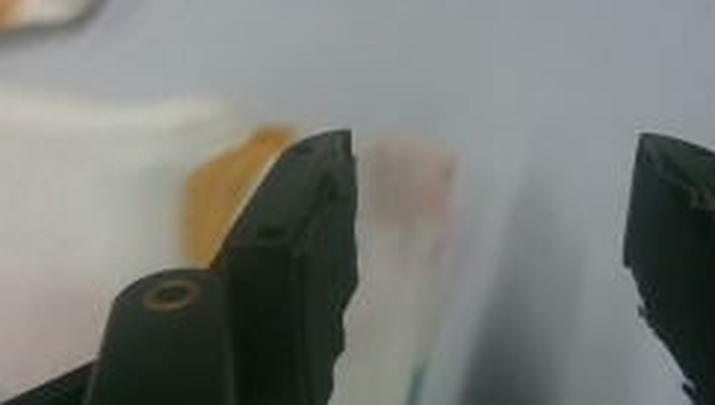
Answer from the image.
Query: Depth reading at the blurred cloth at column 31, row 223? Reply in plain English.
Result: Along the camera's viewing axis, the blurred cloth at column 31, row 223 is 0.155 metres out.
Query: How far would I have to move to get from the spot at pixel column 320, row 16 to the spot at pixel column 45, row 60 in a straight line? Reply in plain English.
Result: A string stretched from the spot at pixel column 320, row 16 to the spot at pixel column 45, row 60 would measure 0.073 metres.
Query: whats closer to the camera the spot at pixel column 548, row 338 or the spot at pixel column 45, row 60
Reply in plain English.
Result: Of the spot at pixel column 45, row 60 and the spot at pixel column 548, row 338, the one nearer the lens is the spot at pixel column 548, row 338.
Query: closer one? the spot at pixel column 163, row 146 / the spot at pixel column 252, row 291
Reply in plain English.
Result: Checking the spot at pixel column 163, row 146 against the spot at pixel column 252, row 291, the one with less depth is the spot at pixel column 252, row 291.
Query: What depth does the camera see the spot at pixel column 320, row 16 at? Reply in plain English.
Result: As far as I can tell, the spot at pixel column 320, row 16 is 0.177 metres from the camera.
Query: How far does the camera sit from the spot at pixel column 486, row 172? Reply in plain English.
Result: The distance between the lens and the spot at pixel column 486, row 172 is 0.152 metres.
